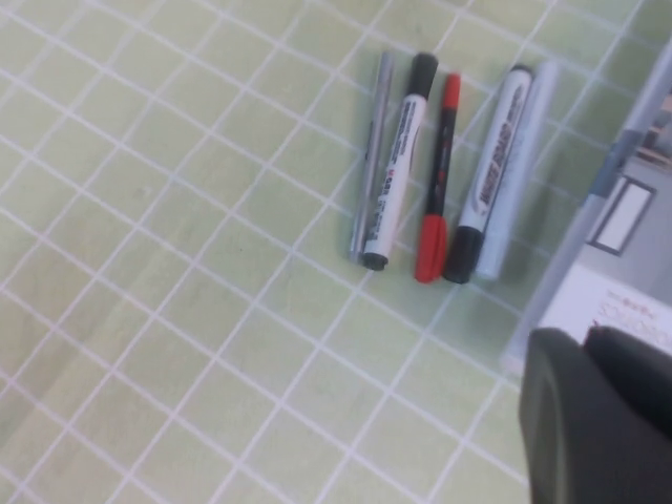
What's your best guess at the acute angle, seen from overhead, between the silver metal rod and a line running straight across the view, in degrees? 81 degrees.
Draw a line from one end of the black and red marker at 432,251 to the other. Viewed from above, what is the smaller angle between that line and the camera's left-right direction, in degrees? 79 degrees.
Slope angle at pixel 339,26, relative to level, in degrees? 0 degrees.
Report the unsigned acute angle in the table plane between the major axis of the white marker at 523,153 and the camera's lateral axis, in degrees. 71 degrees.
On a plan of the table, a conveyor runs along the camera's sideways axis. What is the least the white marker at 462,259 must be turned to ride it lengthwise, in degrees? 71 degrees.
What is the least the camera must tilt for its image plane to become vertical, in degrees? 70 degrees.
